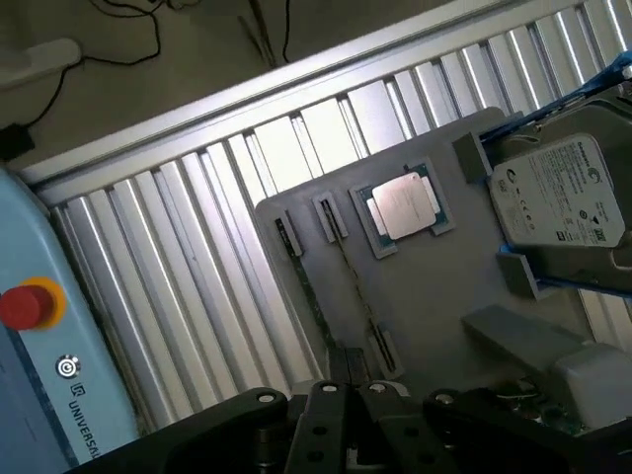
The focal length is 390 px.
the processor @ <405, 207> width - 0.045 m
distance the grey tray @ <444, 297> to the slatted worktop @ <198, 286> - 0.197 m
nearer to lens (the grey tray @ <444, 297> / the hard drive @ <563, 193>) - the hard drive
